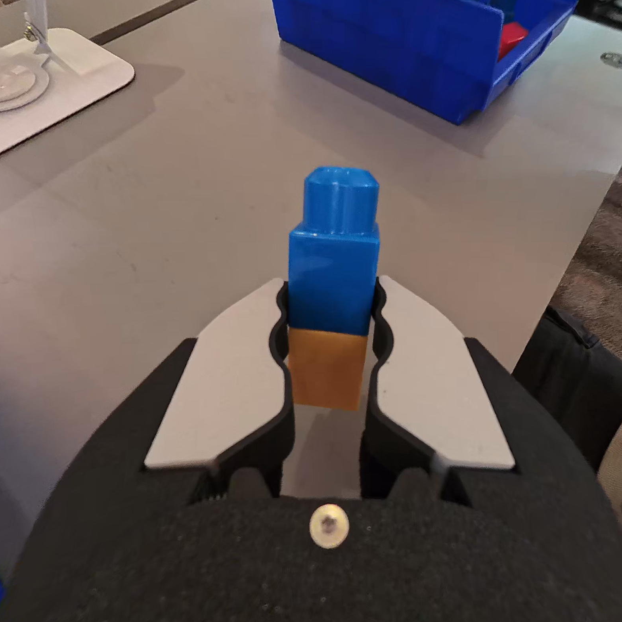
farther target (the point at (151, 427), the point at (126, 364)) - the point at (126, 364)
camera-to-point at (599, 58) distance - 37 cm
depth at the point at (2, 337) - 25 cm
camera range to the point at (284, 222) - 28 cm
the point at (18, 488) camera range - 21 cm
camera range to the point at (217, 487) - 7 cm
